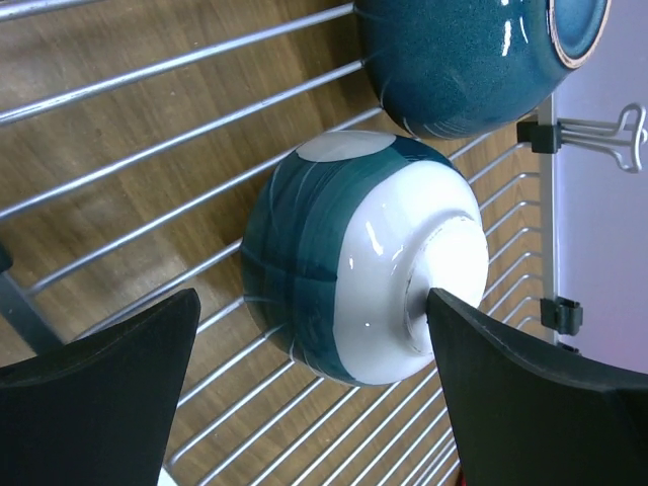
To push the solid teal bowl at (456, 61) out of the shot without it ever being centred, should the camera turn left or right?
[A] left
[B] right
A
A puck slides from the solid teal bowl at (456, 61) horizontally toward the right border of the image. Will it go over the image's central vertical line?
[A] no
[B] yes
A
